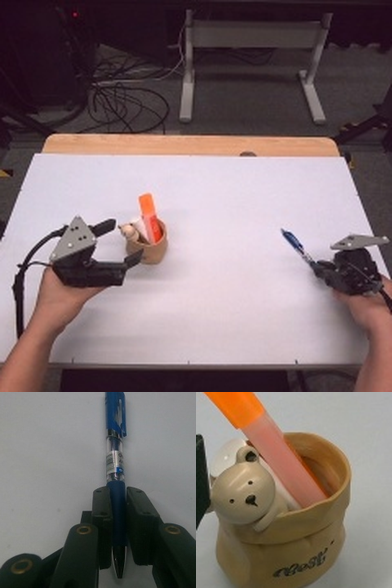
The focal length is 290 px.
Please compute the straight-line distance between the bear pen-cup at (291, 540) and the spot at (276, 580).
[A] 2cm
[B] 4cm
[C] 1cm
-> B
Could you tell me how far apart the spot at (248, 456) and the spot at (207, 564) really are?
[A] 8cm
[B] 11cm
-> B
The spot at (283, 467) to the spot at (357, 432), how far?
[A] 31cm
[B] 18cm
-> B
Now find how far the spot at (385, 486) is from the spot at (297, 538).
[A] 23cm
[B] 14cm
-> B
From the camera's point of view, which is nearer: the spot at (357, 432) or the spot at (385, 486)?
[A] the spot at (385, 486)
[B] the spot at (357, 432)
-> A
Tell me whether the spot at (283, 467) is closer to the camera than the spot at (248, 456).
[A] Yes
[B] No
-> B
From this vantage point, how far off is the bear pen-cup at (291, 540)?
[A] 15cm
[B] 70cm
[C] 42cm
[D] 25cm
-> A
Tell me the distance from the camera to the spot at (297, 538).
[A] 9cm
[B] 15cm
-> B
